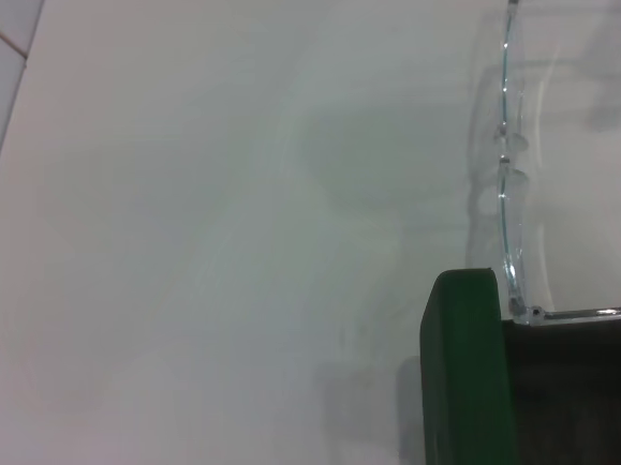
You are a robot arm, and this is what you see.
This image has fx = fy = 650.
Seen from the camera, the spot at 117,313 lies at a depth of 33.9 cm.
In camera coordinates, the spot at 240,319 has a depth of 31.5 cm.
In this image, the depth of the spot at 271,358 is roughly 30.2 cm.
